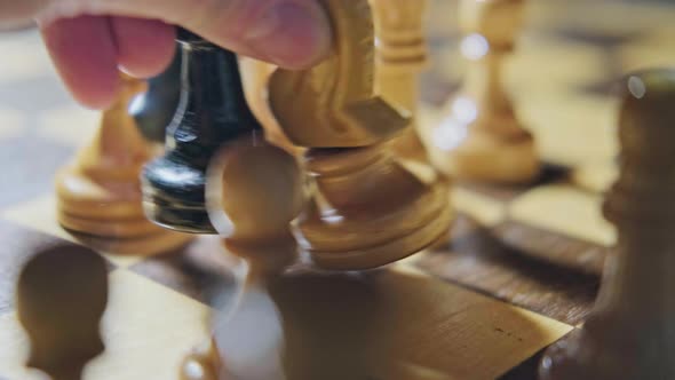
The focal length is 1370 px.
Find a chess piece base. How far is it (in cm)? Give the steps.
Location: (375, 231)
Opposite edges: (302, 247), (452, 213)
Size in pixels = √((452 - 302)² + (247 - 213)²) = 154 px
Actual size ≈ 3.4 cm
Depth = focal length · actual size / size in pixels = 1370 · 3.4 / 154 = 30.2 cm
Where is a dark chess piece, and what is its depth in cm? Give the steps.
Location: (196, 135)
Opposite edges: (171, 227), (221, 48)
Size in pixels = √((221 - 171)² + (227 - 48)²) = 186 px
Actual size ≈ 4.2 cm
Depth = focal length · actual size / size in pixels = 1370 · 4.2 / 186 = 30.9 cm
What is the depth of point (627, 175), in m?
0.249
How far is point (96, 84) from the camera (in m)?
0.303
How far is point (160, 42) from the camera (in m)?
0.304
